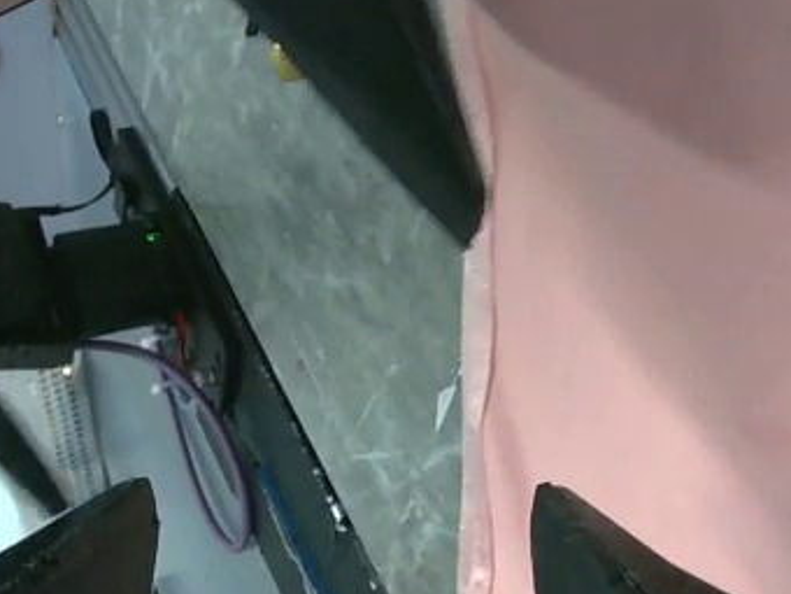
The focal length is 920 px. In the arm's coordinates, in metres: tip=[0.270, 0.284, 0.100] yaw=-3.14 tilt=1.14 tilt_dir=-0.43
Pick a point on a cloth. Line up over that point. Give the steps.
Cloth: pixel (780, 313)
Where the gripper would land: (744, 390)
Gap right in the picture ~ 0.004 m
Gap up in the picture ~ 0.019 m
Picture right, in the arm's axes = (cos(yaw), sin(yaw)) = (cos(-3.14), sin(-3.14)) = (-1.000, -0.002)
Picture up, in the arm's axes = (-sin(yaw), cos(yaw)) = (0.002, -1.000)
Move = gap right * picture right + gap up * picture up = 0.004 * (-1.000, -0.002) + 0.019 * (0.002, -1.000) = (-0.004, -0.019) m
Target = tip + move = (0.270, 0.284) + (-0.004, -0.019) = (0.266, 0.265) m
Distance to move = sqrt((-0.004)**2 + (-0.019)**2) = 0.019 m
Lined up before moving (within 0.02 m)? 0.019 < 0.02, so yes
